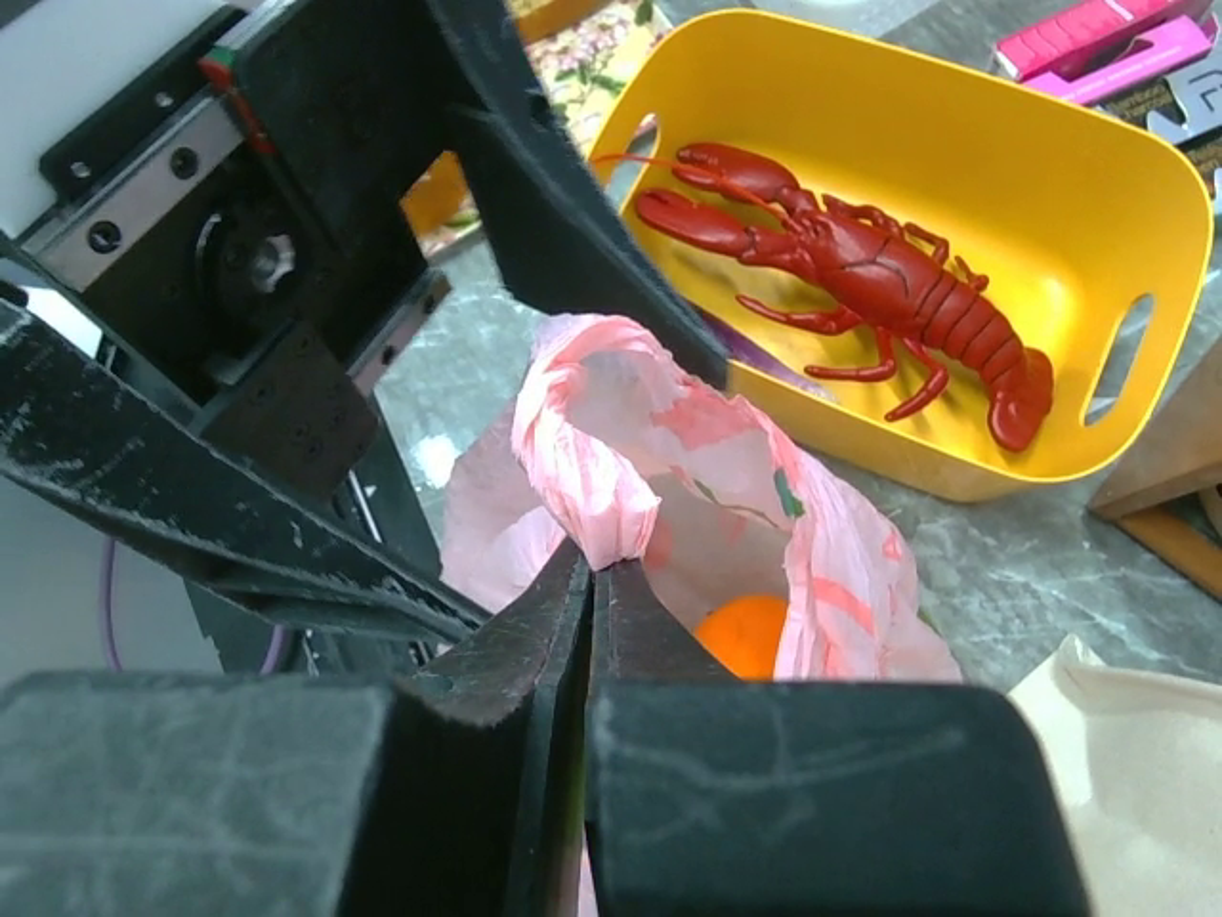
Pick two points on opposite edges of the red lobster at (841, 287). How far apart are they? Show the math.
Real span ≈ 26.9 cm
Edges: (675, 191), (1049, 407)
Apparent span = √((1049 - 675)² + (407 - 191)²) = 432 px
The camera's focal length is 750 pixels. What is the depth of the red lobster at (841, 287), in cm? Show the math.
Depth = focal length × real span / apparent span = 750 × 26.9 / 432 = 46.7 cm
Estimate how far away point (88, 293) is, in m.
0.139
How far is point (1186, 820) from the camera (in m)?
0.294
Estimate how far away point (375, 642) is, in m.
0.482
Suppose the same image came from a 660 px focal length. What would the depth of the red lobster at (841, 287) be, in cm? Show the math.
Depth = focal length × real span / apparent span = 660 × 26.9 / 432 = 41.1 cm
